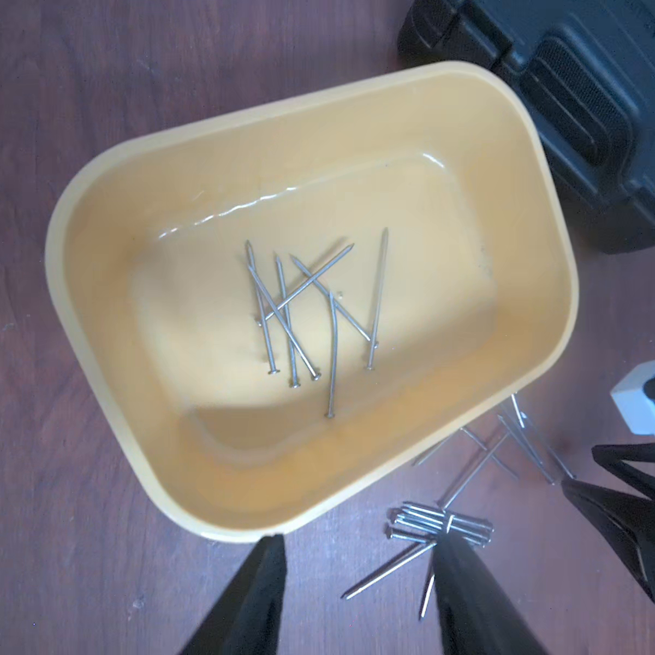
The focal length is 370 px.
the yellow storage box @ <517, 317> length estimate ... 25 centimeters.
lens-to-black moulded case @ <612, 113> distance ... 23 centimeters.
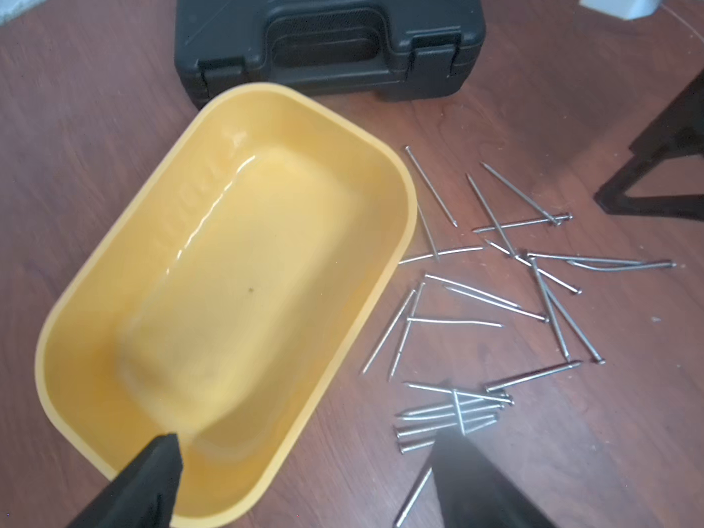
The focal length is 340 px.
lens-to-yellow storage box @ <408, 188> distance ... 21 centimeters.
